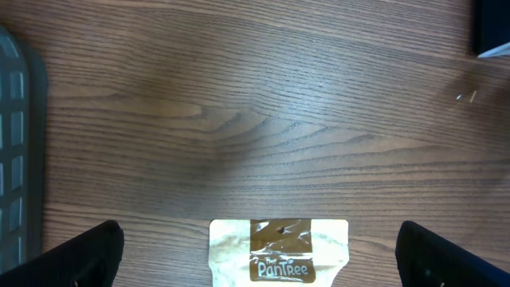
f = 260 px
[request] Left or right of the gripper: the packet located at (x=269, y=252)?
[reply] right
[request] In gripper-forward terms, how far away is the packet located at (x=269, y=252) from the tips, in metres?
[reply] 0.130
